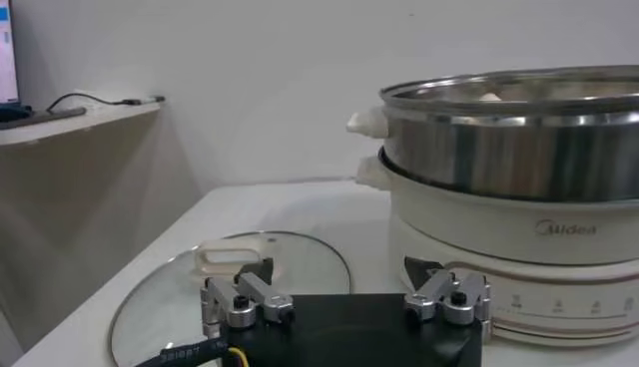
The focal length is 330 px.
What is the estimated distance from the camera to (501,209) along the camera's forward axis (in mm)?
255

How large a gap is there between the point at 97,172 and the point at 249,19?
54.0cm

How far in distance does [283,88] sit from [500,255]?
55.5cm

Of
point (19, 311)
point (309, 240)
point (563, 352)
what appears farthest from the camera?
point (19, 311)

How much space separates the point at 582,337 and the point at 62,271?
1193 millimetres

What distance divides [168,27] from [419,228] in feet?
2.194

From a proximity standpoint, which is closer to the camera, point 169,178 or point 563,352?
point 563,352

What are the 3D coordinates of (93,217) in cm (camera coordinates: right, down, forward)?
(-61.2, 8.3, 86.8)

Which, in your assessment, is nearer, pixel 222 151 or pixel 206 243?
pixel 206 243

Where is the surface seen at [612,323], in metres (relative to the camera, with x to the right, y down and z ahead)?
(0.234, 0.111, 0.263)

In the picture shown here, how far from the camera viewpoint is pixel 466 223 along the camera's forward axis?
10.99 inches

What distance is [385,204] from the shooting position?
0.605 metres

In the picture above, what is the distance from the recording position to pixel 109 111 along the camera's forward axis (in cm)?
61.3

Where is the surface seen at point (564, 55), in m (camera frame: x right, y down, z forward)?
(0.454, -0.246, 0.608)

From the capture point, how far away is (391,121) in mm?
325

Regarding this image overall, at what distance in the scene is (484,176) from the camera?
252 millimetres

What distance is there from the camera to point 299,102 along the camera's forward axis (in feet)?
2.312

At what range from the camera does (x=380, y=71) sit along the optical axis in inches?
26.05

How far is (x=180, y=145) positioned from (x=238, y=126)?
6.07 inches

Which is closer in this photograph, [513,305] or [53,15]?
[513,305]

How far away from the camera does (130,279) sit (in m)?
0.458

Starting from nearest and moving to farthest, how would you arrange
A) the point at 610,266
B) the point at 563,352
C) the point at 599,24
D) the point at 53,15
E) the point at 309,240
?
the point at 610,266
the point at 563,352
the point at 309,240
the point at 599,24
the point at 53,15

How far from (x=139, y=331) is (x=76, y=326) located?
8.8cm
